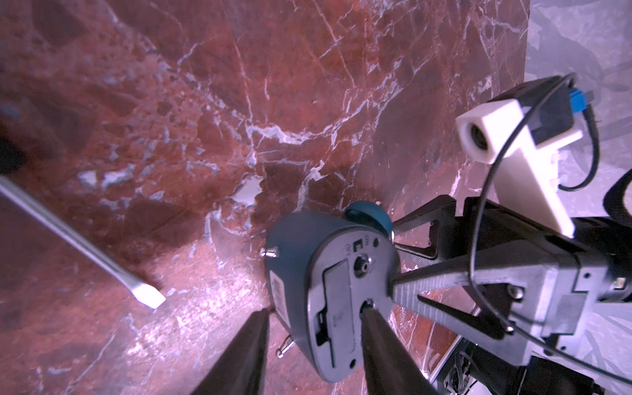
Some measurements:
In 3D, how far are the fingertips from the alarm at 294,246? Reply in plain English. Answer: roughly 39 mm
